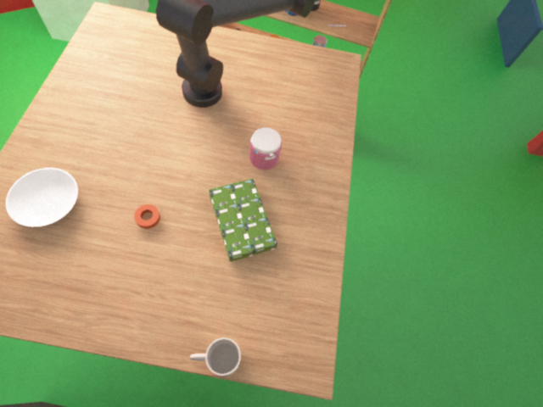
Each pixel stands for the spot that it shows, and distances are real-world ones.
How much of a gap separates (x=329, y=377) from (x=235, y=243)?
0.39 meters

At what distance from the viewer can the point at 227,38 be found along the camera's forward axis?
1.31m

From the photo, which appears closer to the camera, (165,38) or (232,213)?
(232,213)

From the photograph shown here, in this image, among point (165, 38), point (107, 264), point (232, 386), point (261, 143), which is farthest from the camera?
point (232, 386)

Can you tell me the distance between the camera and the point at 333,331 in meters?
0.89

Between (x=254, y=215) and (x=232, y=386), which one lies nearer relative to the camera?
(x=254, y=215)

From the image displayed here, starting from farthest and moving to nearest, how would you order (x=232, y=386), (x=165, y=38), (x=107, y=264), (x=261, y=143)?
(x=232, y=386) > (x=165, y=38) > (x=261, y=143) > (x=107, y=264)

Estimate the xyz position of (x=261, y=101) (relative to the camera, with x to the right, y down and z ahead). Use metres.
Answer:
(-0.032, -0.336, 1.193)

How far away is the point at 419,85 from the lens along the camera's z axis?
8.446 feet

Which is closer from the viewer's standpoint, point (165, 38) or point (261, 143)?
point (261, 143)

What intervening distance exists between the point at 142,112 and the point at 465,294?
1797mm

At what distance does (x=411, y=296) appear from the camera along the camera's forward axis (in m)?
1.88

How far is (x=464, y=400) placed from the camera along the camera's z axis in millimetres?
1682

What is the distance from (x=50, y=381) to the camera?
156.6 cm

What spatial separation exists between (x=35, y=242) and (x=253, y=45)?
0.94m

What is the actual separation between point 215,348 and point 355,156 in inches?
65.67

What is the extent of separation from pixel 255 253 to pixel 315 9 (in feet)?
4.03

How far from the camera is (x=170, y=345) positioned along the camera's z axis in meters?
0.84

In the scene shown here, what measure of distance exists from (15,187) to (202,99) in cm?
56.4

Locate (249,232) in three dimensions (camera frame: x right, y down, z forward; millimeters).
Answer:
(-56, 76, 943)

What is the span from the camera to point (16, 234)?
92.3cm

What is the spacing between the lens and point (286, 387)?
82.3 centimetres

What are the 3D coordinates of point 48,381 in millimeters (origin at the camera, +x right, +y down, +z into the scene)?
(-961, 771, 1564)
